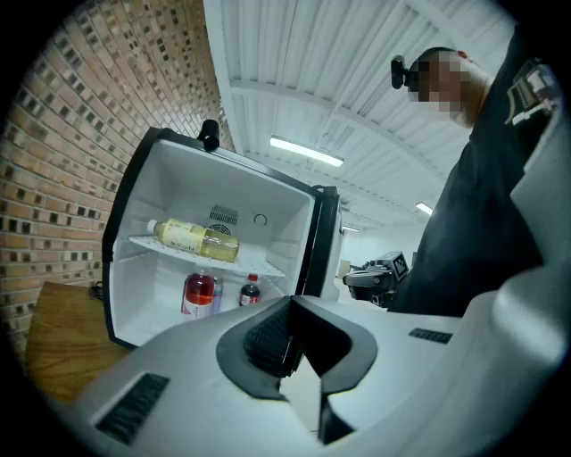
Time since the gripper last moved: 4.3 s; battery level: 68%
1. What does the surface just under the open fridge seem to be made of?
It seems to be made of wood.
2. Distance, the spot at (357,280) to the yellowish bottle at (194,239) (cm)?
38.9
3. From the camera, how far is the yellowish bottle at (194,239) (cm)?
26.4
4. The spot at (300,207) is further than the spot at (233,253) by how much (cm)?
6.1
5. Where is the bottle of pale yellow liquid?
It is lying on the shelf inside the open fridge.
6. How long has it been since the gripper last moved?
4.3 s
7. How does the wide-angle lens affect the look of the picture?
Curved distortion with dark corners
